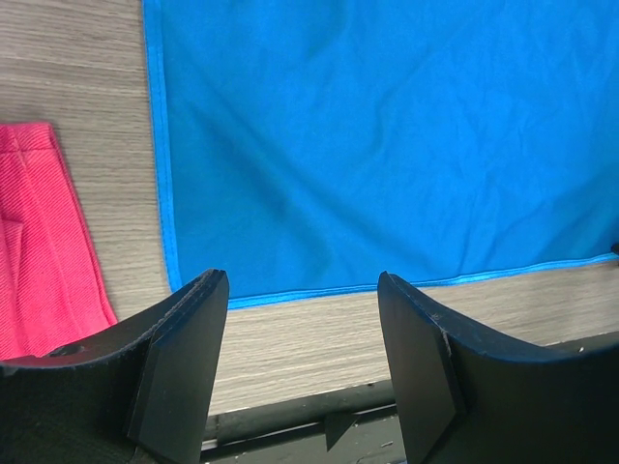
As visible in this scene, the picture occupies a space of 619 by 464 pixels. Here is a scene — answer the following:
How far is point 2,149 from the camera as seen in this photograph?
7.29 inches

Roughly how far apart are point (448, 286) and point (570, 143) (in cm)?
17.2

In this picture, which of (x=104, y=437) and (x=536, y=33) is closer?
(x=104, y=437)

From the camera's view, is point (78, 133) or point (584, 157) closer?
point (78, 133)

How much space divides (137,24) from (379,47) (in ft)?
0.483

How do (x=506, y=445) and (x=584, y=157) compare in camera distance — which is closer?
(x=506, y=445)

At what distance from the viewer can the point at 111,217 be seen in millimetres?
218

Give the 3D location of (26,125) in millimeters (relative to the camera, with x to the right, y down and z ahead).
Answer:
(-142, -54, 187)

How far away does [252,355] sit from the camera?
0.279m

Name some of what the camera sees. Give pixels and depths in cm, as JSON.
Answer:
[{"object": "pink cloth", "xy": [39, 242], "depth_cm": 20.2}]

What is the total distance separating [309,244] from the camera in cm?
27.0

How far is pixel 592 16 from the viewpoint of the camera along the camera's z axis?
310mm

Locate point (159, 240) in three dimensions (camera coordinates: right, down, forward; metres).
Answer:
(-0.093, 0.004, 0.232)

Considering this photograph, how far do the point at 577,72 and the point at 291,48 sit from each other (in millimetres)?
258

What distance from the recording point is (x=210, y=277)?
136 millimetres

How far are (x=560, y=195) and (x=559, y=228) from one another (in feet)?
0.112

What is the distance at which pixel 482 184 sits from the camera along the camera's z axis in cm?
31.4

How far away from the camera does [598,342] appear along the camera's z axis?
0.451 meters
